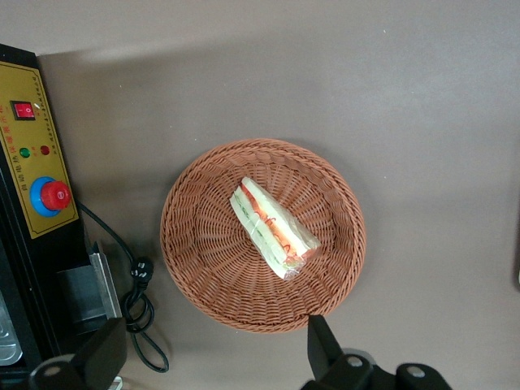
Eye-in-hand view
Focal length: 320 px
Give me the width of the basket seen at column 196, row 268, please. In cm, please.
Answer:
29.2 cm wide.
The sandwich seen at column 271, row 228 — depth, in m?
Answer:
Close to 0.428 m.
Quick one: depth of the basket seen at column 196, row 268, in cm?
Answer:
It's 48.5 cm away.
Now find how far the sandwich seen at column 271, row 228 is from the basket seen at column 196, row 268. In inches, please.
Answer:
Looks like 5.7 in.
